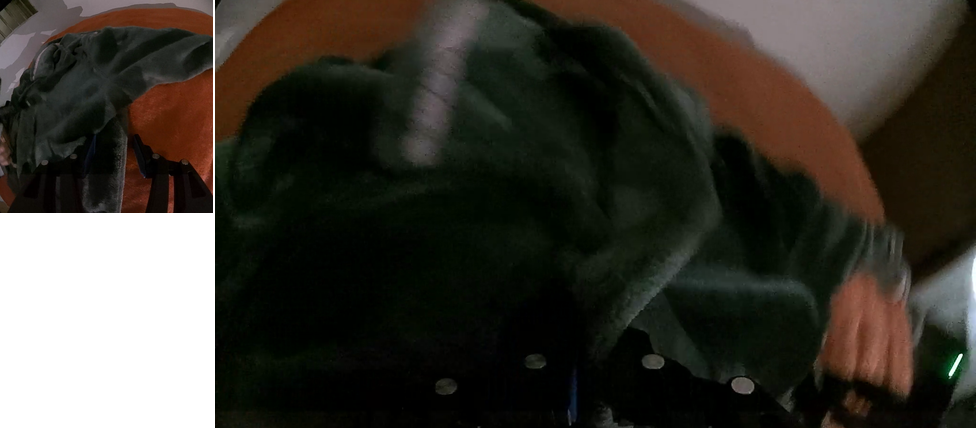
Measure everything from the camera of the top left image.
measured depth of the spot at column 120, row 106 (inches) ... 5.1
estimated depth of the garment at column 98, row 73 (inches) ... 6.1
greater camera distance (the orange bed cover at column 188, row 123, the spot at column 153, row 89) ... spot at column 153, row 89
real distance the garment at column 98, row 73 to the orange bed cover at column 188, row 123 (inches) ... 6.1
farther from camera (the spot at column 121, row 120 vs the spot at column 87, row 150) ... spot at column 121, row 120
